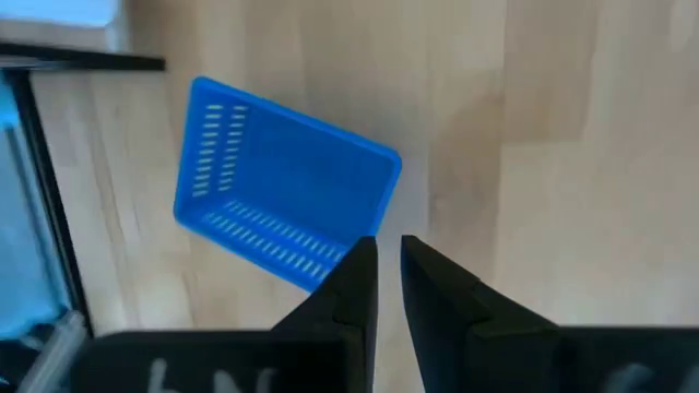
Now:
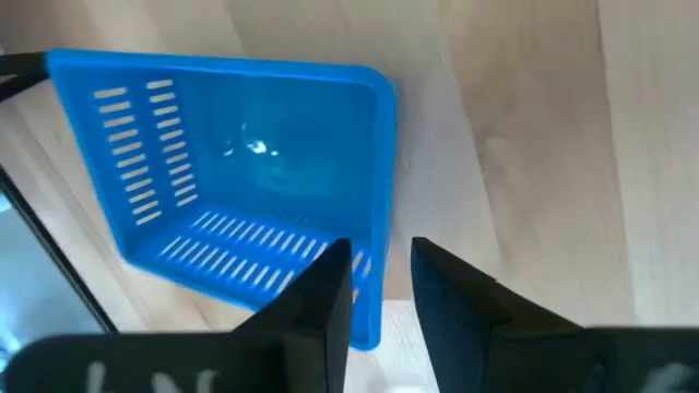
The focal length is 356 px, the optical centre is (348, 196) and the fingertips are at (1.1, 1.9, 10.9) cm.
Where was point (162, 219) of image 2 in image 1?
[206, 197]
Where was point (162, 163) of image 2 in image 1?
[221, 158]
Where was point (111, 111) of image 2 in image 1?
[210, 118]
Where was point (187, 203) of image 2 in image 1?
[224, 190]
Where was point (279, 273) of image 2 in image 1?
[288, 251]
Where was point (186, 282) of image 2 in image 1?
[222, 242]
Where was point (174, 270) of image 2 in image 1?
[214, 232]
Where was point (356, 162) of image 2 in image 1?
[353, 197]
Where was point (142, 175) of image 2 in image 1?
[208, 163]
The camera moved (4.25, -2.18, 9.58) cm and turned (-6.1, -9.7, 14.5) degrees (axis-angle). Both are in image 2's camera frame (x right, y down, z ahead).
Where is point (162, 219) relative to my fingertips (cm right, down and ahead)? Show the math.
Same point in image 1: (206, 197)
Lens distortion: small
Without the rotation = (206, 197) rotated by (6.1, 9.7, -14.5) degrees = (271, 187)
Shift in x = 271 - 162 = 109 px
Pixels from centre = 271 - 348 = -77 px
Depth = (focal length · move right - pixels from centre · move ahead) / shift = (356 · 4.25 - (-77) · 9.58) / 109 = (1513 - (-737.66)) / 109 = 2250.66 / 109 = 20.6 cm
Right of the camera ≈ -10.9 cm
Down from the camera ≈ 1.4 cm
Offset = (right, down, depth) - fingertips = (-10.9, 1.4, 20.6) - (1.1, 1.9, 10.9) = (-12.0, -0.5, 9.7) cm
Between the fingers? no
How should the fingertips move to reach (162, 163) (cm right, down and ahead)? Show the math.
Same point in image 1: (221, 158)
Lens distortion: small
Without the rotation = (221, 158) rotated by (6.1, 9.7, -14.5) degrees = (274, 147)
Shift in x = 274 - 162 = 112 px
Pixels from centre = 274 - 348 = -74 px
Depth = (focal length · move right - pixels from centre · move ahead) / shift = (356 · 4.25 - (-74) · 9.58) / 112 = (1513 - (-708.92)) / 112 = 2221.92 / 112 = 19.8 cm
Right of the camera ≈ -10.5 cm
Down from the camera ≈ -1.9 cm
Offset = (right, down, depth) - fingertips = (-10.5, -1.9, 19.8) - (1.1, 1.9, 10.9) = (-11.6, -3.8, 8.9) cm
Between the fingers? no
